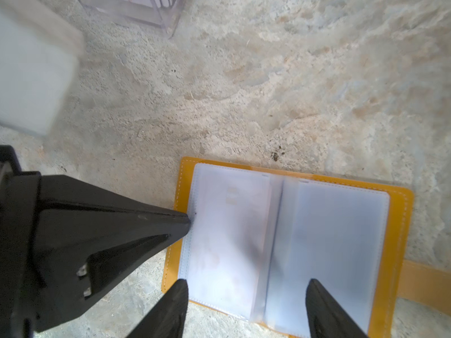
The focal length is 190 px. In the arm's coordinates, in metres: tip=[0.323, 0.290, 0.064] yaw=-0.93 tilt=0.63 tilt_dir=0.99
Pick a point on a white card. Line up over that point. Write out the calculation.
White card: pixel (225, 234)
Where the gripper would land: (255, 266)
Gap right in the image ~ -0.021 m
Gap up in the image ~ 0.020 m
Image right, in the arm's axes = (cos(yaw), sin(yaw)) = (cos(-0.93), sin(-0.93)) = (0.598, -0.802)
Image up, in the arm's axes = (-sin(yaw), cos(yaw)) = (0.802, 0.598)
Move = gap right * image right + gap up * image up = -0.021 * (0.598, -0.802) + 0.020 * (0.802, 0.598) = (0.003, 0.029) m
Goal = tip + move = (0.323, 0.290) + (0.003, 0.029) = (0.326, 0.319) m
Length of the move = sqrt(0.003**2 + 0.029**2) = 0.029 m
Lined up already (within 0.02 m)? 0.029 >= 0.02, so no
